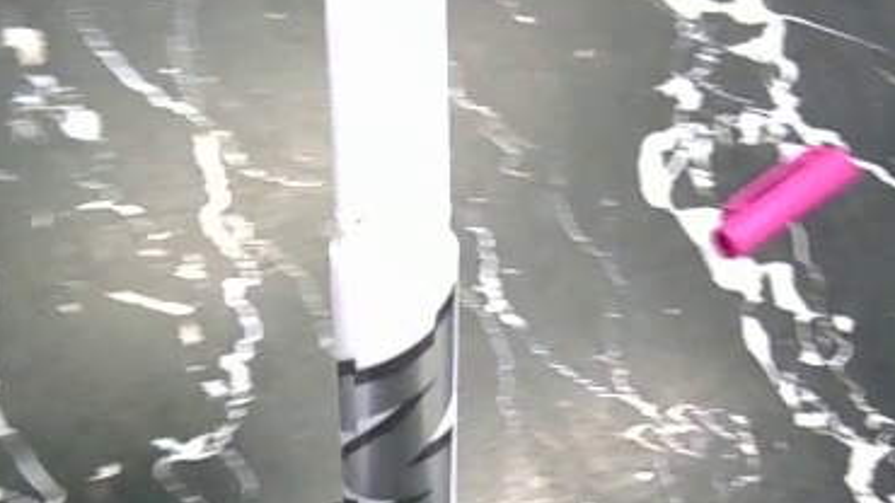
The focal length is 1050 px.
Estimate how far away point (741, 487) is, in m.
0.283
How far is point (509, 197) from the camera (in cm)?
26.7
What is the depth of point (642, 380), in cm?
27.6
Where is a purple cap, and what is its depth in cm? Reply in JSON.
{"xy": [818, 172], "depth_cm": 27.6}
